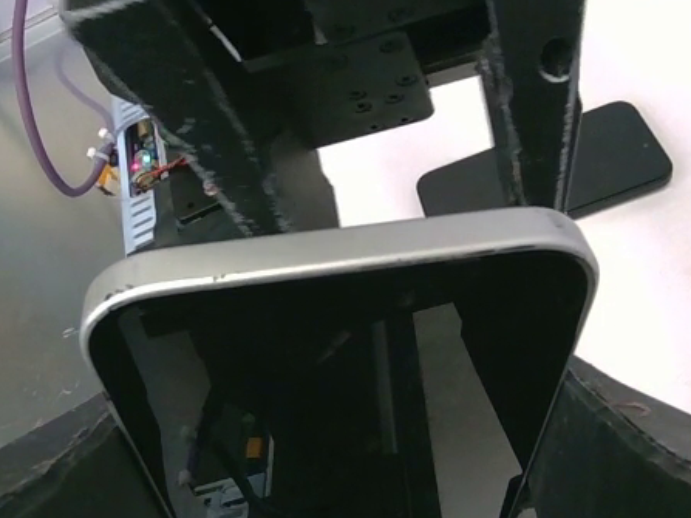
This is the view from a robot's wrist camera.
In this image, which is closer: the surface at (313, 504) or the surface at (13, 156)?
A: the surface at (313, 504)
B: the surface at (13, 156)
A
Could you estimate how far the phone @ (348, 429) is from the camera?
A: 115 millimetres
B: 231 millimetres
A
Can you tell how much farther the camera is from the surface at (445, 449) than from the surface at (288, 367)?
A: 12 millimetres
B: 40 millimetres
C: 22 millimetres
C
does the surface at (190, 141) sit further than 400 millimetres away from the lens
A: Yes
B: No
B
